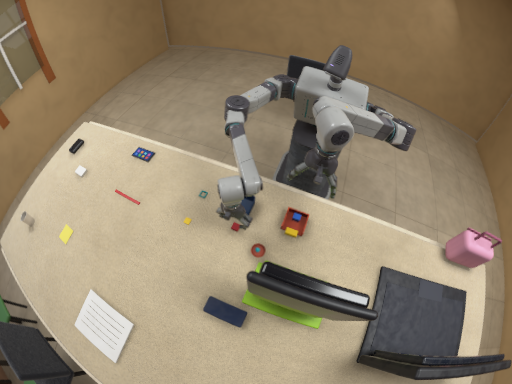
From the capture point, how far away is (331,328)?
27.28 inches

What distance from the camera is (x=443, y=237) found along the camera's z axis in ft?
5.431

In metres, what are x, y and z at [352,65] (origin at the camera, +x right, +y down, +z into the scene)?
(1.699, -2.227, 3.078)

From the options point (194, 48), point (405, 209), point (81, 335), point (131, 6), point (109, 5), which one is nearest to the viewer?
point (81, 335)

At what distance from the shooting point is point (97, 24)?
6.582 feet

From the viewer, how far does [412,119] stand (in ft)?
8.841

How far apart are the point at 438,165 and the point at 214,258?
306.3 centimetres

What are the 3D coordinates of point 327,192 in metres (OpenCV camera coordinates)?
(0.555, 0.004, 1.612)

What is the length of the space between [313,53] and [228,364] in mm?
4204

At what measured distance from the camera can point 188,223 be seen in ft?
2.999

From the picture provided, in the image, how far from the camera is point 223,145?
2.188m

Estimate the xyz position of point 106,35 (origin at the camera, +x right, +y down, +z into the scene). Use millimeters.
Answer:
(-2486, -2602, 2289)

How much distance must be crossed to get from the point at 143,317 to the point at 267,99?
1094 mm

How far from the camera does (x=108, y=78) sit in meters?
2.806

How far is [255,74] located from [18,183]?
13.407ft

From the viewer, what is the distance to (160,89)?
111.47 inches

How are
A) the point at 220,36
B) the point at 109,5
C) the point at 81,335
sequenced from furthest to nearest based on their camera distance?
the point at 220,36 → the point at 109,5 → the point at 81,335

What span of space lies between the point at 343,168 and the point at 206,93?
2.049 meters

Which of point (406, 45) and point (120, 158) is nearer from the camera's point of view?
point (120, 158)

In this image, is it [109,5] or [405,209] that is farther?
[109,5]

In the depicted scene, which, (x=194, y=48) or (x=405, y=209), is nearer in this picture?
(x=405, y=209)

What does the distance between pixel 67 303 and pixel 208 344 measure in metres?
0.734

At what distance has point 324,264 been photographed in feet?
2.745
